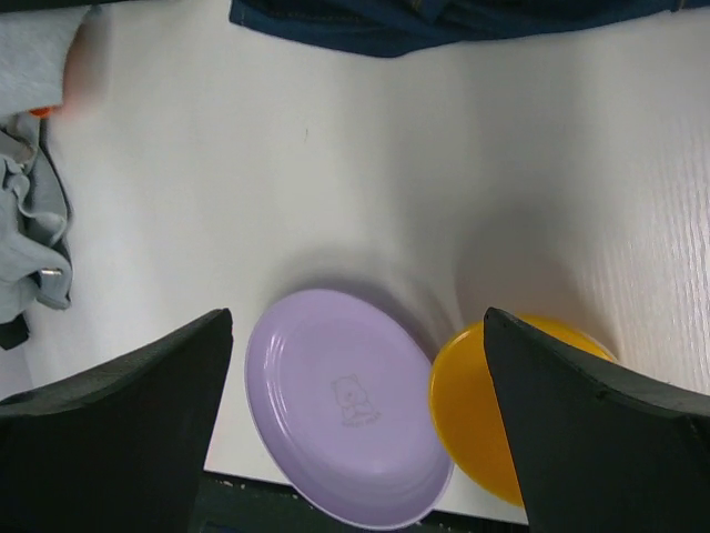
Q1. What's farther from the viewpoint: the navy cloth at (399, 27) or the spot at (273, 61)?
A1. The spot at (273, 61).

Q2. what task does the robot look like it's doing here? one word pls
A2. Tidying

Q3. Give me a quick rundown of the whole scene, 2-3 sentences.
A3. A white tabletop is seen from above, with two dark gripper fingers reaching in from the bottom corners. A light purple oval dish with a small bear drawing sits near the table edge, next to a yellow-orange dish partly hidden by the right finger. Grey fabric is bunched up on the left and dark blue fabric lies along the top.

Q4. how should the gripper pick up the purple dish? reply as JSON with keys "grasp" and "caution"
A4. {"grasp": "pinch the rim with one finger inside and one outside", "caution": "it hangs over the table edge and sits against the yellow dish, so avoid pushing it off"}

